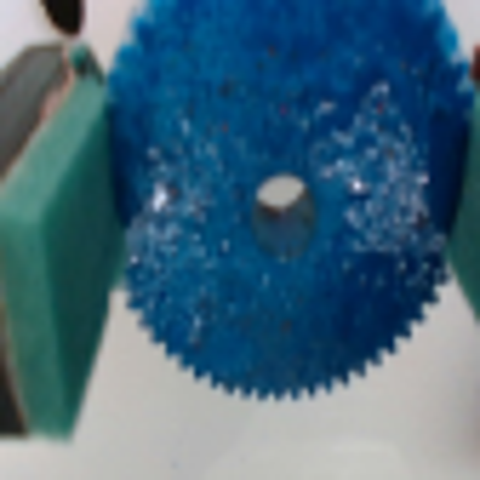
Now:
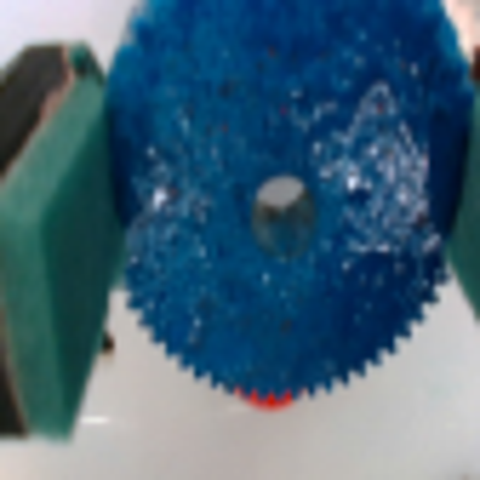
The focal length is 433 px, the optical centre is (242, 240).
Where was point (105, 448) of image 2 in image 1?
out of view
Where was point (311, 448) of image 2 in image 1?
out of view
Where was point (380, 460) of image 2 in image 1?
out of view
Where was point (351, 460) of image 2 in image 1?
out of view
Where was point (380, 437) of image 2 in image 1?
out of view
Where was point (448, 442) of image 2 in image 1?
out of view
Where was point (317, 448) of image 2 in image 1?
out of view
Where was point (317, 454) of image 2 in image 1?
out of view
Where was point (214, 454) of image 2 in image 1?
out of view
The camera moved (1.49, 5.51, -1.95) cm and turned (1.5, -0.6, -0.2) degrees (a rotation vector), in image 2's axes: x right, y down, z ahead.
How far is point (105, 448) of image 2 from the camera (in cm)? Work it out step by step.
Match in image 1: out of view, so can't triangulate
Estimated depth ≈ 34.9 cm
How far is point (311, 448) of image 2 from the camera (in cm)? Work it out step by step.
Match in image 1: out of view, so can't triangulate
Estimated depth ≈ 34.6 cm
